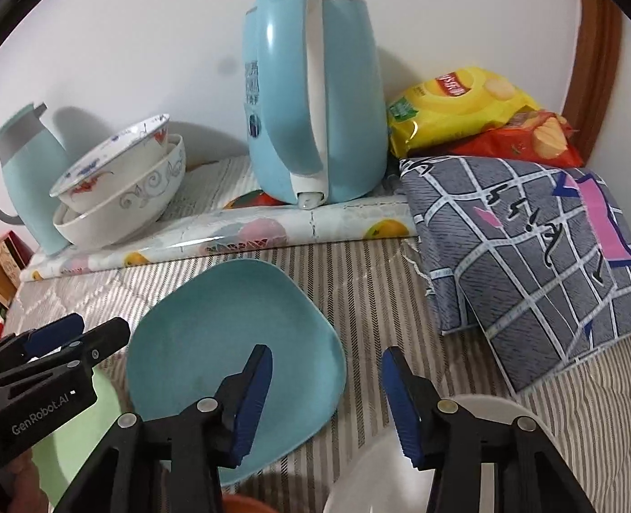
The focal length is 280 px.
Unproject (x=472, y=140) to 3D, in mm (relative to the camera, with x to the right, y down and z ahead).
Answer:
(165, -129, 246)

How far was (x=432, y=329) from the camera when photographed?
0.597 ft

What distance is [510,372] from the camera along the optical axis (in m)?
0.117

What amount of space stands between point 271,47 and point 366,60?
100 mm

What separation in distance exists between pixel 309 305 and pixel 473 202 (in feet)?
0.448

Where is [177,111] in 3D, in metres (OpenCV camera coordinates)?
(-0.192, -0.207, 0.318)

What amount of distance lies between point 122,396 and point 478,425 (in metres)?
0.207

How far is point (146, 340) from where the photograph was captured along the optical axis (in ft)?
0.570

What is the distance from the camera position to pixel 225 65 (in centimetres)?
28.1

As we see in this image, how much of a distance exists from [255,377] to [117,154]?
0.247 meters

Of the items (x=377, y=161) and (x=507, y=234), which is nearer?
(x=507, y=234)

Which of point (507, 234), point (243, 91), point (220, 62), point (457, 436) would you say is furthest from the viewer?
point (243, 91)

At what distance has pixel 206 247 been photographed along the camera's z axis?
234 millimetres

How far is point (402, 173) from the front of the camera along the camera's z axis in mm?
198

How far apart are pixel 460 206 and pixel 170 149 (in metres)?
0.296

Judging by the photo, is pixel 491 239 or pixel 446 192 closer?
pixel 491 239

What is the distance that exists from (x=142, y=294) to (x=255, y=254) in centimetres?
12.1

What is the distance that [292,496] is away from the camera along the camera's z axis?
0.120 metres

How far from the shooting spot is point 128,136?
1.020 ft

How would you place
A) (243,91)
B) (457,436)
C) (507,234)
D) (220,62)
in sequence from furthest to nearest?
1. (243,91)
2. (220,62)
3. (507,234)
4. (457,436)

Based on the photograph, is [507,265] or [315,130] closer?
[507,265]

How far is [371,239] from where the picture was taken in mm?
240

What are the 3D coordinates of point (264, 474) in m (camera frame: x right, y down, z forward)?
(-0.033, 0.132, 0.130)
